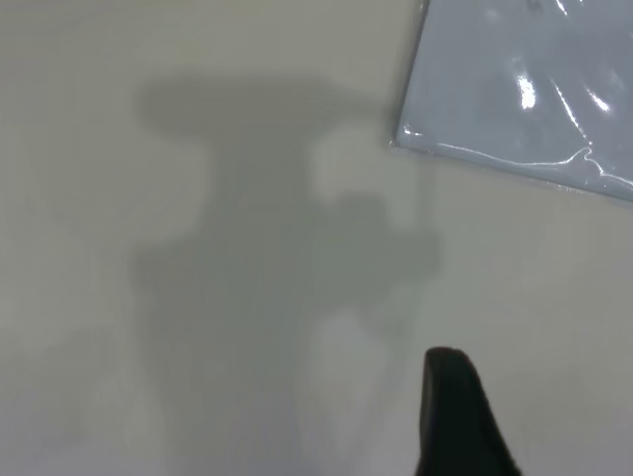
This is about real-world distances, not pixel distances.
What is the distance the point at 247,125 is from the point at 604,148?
7.01 inches

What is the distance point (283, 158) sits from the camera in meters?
0.305

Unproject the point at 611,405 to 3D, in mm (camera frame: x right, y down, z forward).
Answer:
(159, 91, 344)

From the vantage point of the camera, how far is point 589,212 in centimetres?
32.7

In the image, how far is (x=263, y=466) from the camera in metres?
0.325

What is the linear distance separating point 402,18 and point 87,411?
0.792 feet

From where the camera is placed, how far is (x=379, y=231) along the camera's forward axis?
316 mm

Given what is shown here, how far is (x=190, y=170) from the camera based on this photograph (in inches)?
11.86

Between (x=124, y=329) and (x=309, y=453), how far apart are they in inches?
4.46

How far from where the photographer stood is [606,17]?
1.016 feet

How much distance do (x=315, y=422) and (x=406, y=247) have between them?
0.101 meters

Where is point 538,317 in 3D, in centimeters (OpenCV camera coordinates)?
(11.5, 4.1, 33.2)

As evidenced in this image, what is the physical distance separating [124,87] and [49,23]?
0.041 metres

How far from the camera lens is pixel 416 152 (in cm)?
31.2

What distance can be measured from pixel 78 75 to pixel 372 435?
22.6 cm

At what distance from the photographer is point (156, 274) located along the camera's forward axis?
30.6 cm

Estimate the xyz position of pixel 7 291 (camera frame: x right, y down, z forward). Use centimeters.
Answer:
(-14.3, 2.5, 29.9)

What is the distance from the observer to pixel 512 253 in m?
0.325
